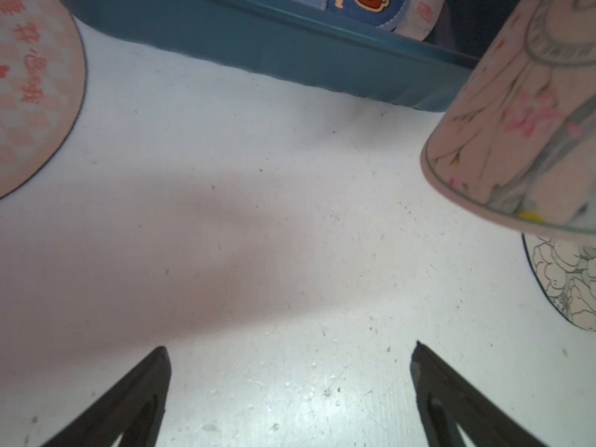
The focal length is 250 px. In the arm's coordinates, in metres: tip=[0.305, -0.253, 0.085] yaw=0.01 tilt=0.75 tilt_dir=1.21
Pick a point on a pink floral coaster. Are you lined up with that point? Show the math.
Pink floral coaster: at (583, 301)
Where the gripper would land if lowered straight down: (252, 327)
Gap right in the picture ≈ 0.334 m
Gap up in the picture ≈ 0.007 m
Picture right, in the arm's axes = (cos(yaw), sin(yaw)) = (cos(0.01), sin(0.01)) = (1.000, 0.010)
Picture up, in the arm's axes = (-sin(yaw), cos(yaw)) = (-0.010, 1.000)
Move = gap right · picture right + gap up · picture up = 0.334 · (1.000, 0.010) + 0.007 · (-0.010, 1.000) = (0.334, 0.010) m
Target = tip + move = (0.305, -0.253) + (0.334, 0.010) = (0.639, -0.243) m
Length of the move = √(0.334² + 0.010²) = 0.334 m
Lined up (within 0.02 m)? 0.334 ≥ 0.02, so no
